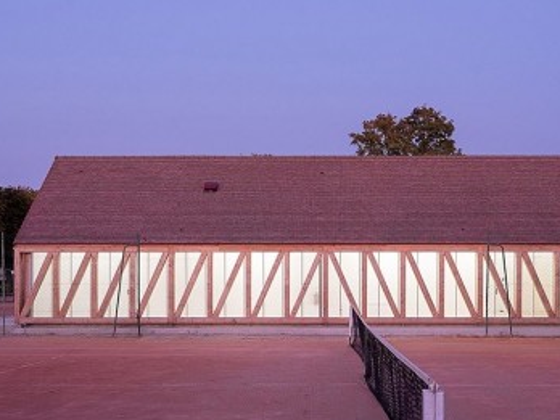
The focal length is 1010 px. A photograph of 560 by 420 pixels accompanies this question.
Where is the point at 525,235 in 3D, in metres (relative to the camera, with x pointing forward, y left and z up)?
(35.75, -8.78, -0.92)

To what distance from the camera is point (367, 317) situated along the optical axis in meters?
35.7

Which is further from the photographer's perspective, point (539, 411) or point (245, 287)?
point (245, 287)

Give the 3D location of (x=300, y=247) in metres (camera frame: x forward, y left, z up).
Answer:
(36.08, -0.72, -1.33)

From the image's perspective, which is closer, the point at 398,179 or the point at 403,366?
the point at 403,366

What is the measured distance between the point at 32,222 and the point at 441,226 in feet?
48.9

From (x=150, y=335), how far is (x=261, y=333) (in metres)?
3.89

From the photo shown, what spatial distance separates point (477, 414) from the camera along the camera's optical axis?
1533 centimetres

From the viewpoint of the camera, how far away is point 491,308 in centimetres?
3540

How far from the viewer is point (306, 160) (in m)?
41.4

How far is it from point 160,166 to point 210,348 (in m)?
13.1

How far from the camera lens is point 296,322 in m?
35.7

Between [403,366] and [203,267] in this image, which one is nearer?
[403,366]

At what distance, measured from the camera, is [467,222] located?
36.6 m

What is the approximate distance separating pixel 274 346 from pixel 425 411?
2294 centimetres

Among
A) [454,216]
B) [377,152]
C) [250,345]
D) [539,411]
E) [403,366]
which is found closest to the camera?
[403,366]

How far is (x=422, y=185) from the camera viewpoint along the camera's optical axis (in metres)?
39.3

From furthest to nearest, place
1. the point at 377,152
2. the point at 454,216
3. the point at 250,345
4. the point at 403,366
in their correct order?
the point at 377,152 > the point at 454,216 > the point at 250,345 > the point at 403,366

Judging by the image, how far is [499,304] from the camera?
3552 centimetres

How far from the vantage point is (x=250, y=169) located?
40794 millimetres

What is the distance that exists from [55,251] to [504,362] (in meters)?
18.2

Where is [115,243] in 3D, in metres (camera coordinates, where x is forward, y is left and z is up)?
(36.12, 5.87, -1.21)

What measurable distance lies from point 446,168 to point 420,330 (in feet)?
27.1
